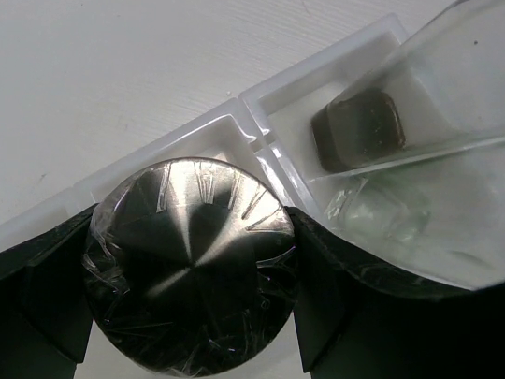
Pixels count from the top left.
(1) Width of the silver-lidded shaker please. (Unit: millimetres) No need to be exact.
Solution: Approximately 64 mm
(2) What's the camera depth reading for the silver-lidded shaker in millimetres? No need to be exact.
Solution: Approximately 104 mm
